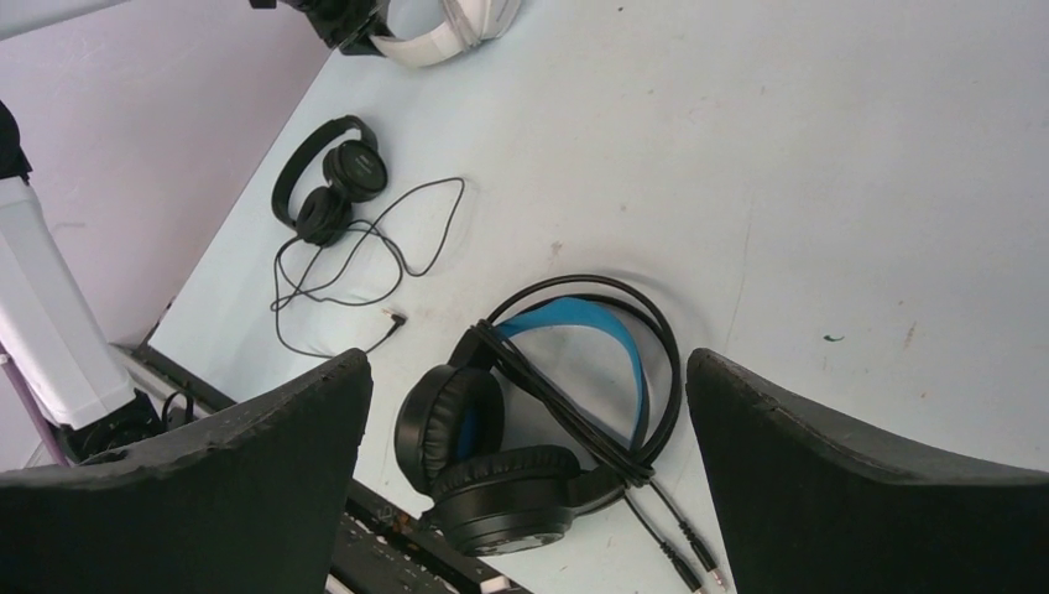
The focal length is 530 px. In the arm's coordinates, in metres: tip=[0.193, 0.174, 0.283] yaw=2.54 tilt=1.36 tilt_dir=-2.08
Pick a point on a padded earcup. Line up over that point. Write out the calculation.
Padded earcup: pixel (541, 460)
Spot straight below the gripper: (683, 480)
Gap right in the picture ~ -0.078 m
Gap up in the picture ~ 0.009 m
Picture right, in the arm's axes = (cos(yaw), sin(yaw)) = (cos(2.54), sin(2.54)) = (-0.824, 0.566)
Picture up, in the arm's axes = (-sin(yaw), cos(yaw)) = (-0.566, -0.824)
Move = gap right * picture right + gap up * picture up = -0.078 * (-0.824, 0.566) + 0.009 * (-0.566, -0.824) = (0.059, -0.052) m
New position = tip + move = (0.193, 0.174) + (0.059, -0.052) = (0.252, 0.122) m
Length of the move = sqrt(0.059**2 + (-0.052)**2) = 0.079 m
Lined up already (within 0.02 m)? 0.079 >= 0.02, so no
